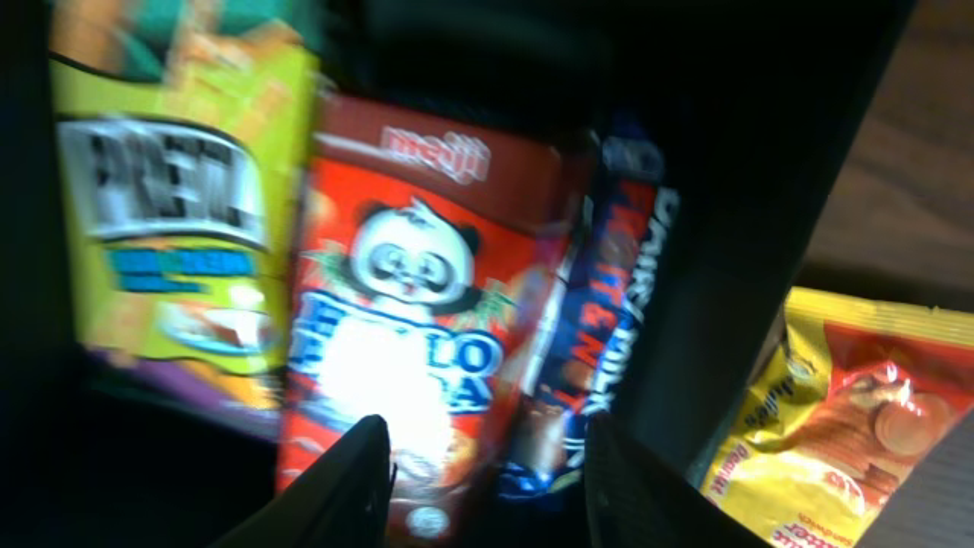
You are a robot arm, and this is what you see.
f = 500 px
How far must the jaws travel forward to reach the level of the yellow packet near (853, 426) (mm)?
48 millimeters
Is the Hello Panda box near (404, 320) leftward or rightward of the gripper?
Left
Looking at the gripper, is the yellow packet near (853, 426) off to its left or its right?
Right
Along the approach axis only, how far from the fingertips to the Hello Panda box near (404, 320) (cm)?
4.3 centimeters
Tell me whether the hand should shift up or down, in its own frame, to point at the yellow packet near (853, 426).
Down
